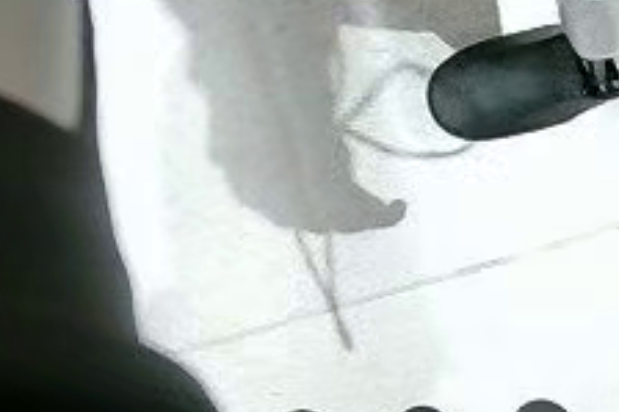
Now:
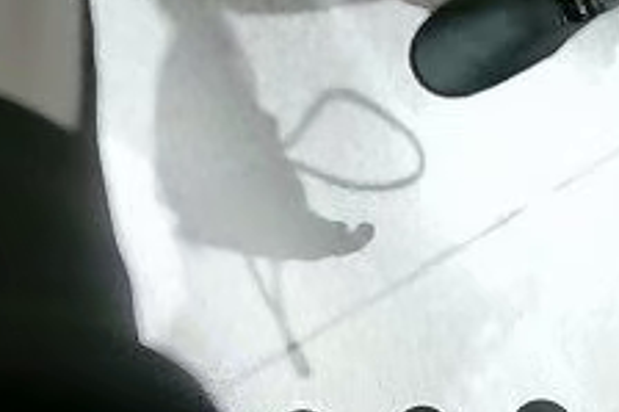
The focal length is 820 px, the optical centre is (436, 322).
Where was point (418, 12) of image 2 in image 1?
[445, 47]
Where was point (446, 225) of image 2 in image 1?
[422, 256]
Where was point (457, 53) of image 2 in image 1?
[472, 99]
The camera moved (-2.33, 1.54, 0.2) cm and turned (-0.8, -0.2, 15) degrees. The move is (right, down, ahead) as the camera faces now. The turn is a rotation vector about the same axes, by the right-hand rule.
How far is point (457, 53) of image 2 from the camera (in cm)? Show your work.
Match in image 1: (472, 99)
Lens distortion: small
With the camera's turn undone = (472, 99) rotated by (0.8, 0.2, -15) degrees = (414, 85)
Shift in x = 414 − 457 = -43 px
Pixels from centre = 414 − 436 = -22 px
Depth = (focal length × move right − pixels from centre × move ahead) ÷ shift = (820 × (-2.33) − (-22) × 0.2) ÷ (-43) = (-1910.6 − (-4.4)) ÷ (-43) = -1906.2 ÷ (-43) = 44.3 cm
